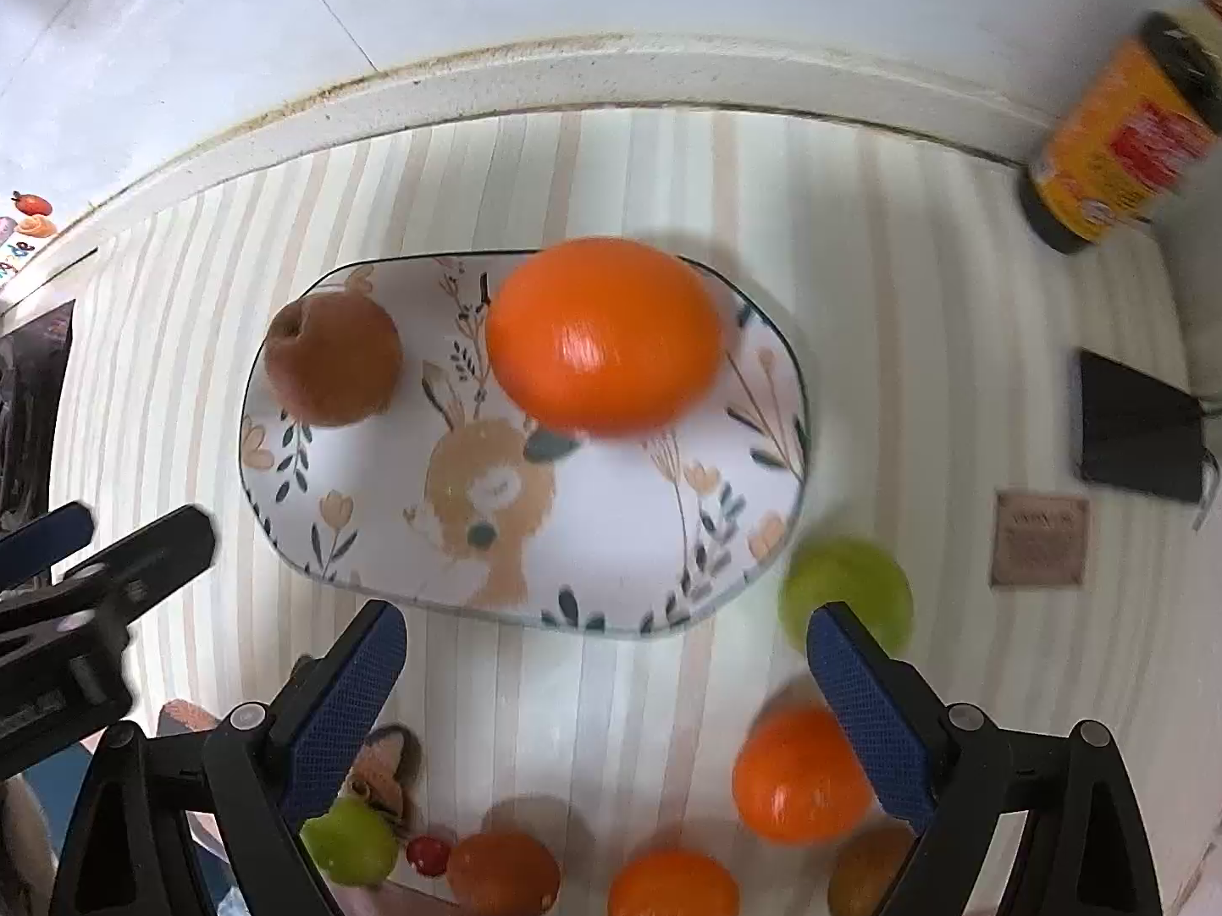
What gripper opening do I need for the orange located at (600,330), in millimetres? 82
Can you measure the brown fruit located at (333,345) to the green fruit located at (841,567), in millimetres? 216
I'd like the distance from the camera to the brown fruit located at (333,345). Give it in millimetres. 190
